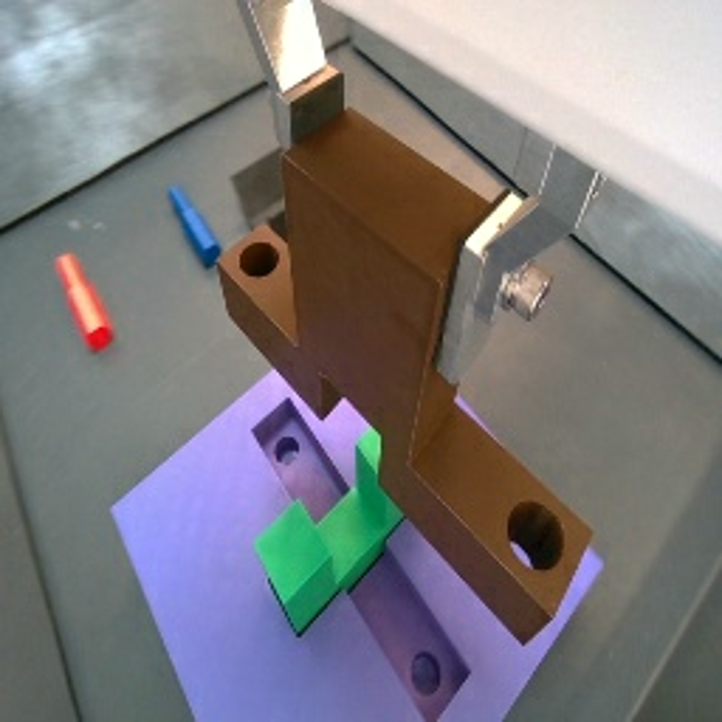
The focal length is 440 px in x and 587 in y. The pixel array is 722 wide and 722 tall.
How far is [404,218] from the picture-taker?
0.134 metres

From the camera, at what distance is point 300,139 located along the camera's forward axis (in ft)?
0.500

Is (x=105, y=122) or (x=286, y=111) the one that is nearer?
(x=286, y=111)

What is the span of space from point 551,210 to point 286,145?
9.3 centimetres

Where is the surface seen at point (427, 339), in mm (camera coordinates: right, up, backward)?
(23, 6, -134)

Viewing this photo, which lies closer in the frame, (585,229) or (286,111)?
(286,111)

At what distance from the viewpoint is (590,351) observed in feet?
1.348

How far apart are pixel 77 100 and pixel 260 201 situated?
0.805ft

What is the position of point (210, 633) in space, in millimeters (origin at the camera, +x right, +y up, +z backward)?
(-85, -121, -262)

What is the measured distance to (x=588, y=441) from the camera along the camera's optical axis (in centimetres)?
37.2

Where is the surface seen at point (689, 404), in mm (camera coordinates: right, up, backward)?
(296, -27, -384)

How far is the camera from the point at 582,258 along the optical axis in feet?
1.515

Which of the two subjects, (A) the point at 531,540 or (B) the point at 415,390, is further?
(A) the point at 531,540

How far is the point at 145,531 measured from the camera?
0.290 m

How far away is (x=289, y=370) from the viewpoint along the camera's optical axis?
22.7cm

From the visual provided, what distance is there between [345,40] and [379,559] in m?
0.595

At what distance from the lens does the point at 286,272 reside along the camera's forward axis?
23.2 centimetres

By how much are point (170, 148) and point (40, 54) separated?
149 millimetres

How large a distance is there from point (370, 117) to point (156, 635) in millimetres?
502

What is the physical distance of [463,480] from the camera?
17.9cm

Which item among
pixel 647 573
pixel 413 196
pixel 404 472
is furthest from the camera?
pixel 647 573

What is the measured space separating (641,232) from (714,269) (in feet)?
0.212

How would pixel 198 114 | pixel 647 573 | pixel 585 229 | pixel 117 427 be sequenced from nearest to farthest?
pixel 647 573
pixel 117 427
pixel 585 229
pixel 198 114
